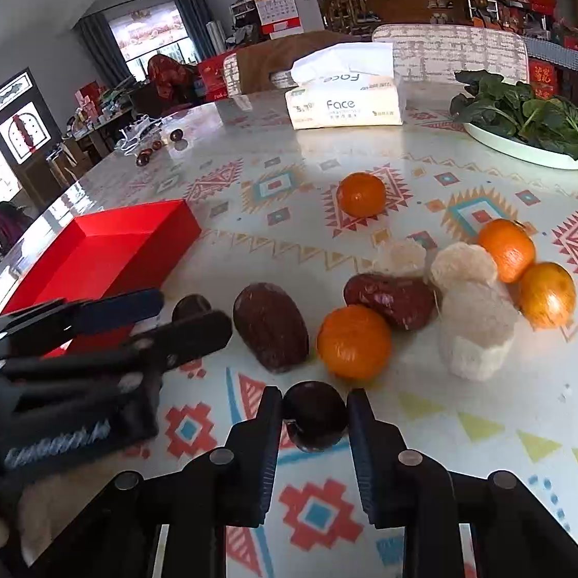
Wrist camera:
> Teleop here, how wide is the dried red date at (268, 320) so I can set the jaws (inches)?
1.1 inches
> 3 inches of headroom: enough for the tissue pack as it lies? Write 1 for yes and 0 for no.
1
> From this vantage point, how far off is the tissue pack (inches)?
11.8 inches
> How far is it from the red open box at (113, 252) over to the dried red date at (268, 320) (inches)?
9.6 inches
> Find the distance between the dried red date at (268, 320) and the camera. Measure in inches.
5.7 inches
